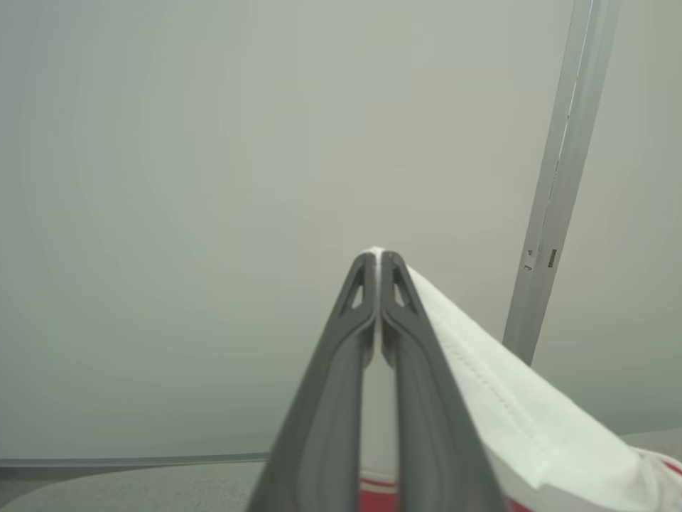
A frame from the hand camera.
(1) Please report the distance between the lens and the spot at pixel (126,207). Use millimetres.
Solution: Close to 497 mm.
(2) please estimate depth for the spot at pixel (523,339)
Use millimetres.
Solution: Estimated at 627 mm.
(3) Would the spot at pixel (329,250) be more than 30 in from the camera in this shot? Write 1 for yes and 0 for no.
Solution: 0
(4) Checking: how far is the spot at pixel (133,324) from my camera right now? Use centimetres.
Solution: That's 55.2 cm.
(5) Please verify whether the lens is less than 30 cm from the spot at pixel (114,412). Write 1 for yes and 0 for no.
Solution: 0
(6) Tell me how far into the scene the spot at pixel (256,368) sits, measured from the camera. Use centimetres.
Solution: Its depth is about 59.4 cm.
